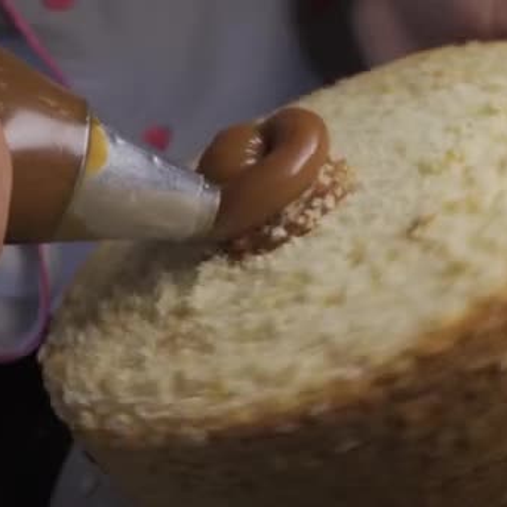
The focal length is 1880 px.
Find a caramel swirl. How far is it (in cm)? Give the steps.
Location: (264, 168)
Opposite edges: (211, 233), (317, 116)
Size in the image = √((317 − 211)² + (233 − 116)²) = 158 px
Actual size ≈ 3.9 cm
Depth = focal length × actual size / size in the image = 1880 × 3.9 / 158 = 46.4 cm
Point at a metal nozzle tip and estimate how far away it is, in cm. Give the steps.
Location: (143, 197)
Opposite edges: (77, 189), (218, 206)
Size in the image = √((218 − 77)² + (206 − 189)²) = 142 px
Actual size ≈ 3.2 cm
Depth = focal length × actual size / size in the image = 1880 × 3.2 / 142 = 42.4 cm
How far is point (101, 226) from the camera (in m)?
0.424
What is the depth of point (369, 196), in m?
0.473
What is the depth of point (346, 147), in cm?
50.1
